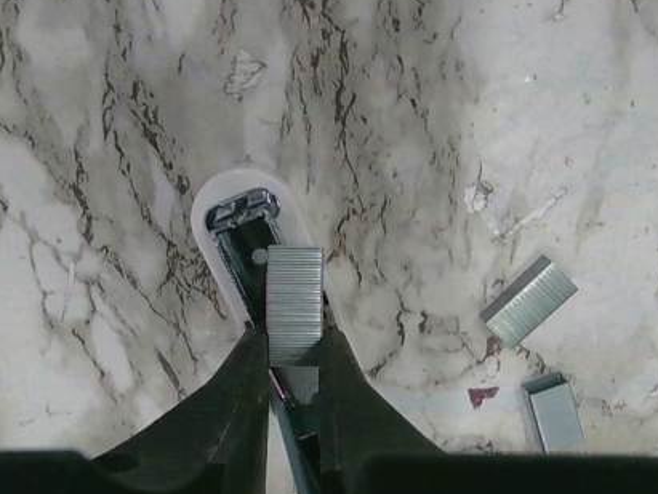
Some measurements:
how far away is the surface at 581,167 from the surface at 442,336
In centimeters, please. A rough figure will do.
6 cm
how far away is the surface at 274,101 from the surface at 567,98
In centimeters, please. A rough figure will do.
8 cm
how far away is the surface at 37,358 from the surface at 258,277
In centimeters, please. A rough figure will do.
7 cm
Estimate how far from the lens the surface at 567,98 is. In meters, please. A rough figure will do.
0.16 m
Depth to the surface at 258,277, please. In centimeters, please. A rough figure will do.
16 cm
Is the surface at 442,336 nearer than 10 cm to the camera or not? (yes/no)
No
